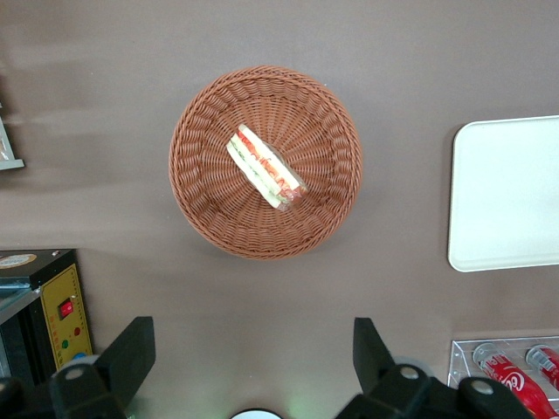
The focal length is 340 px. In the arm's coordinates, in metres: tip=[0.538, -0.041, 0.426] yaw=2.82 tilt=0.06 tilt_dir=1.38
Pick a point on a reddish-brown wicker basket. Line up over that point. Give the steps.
Reddish-brown wicker basket: pixel (297, 113)
Spot straight below the gripper: (269, 203)
Error right in the picture: about 0.043 m
Error up in the picture: about 0.122 m
Picture right, in the arm's axes = (cos(yaw), sin(yaw)) = (cos(2.82), sin(2.82)) = (-0.949, 0.316)
Picture up, in the arm's axes = (-sin(yaw), cos(yaw)) = (-0.316, -0.949)
Move = error right * picture right + error up * picture up = 0.043 * (-0.949, 0.316) + 0.122 * (-0.316, -0.949) = (-0.079, -0.102) m
New position = tip + move = (0.538, -0.041) + (-0.079, -0.102) = (0.459, -0.143) m
Distance to move = sqrt((-0.079)^2 + (-0.102)^2) = 0.129 m
Lined up to begin with (within 0.02 m)? 0.129 >= 0.02, so no
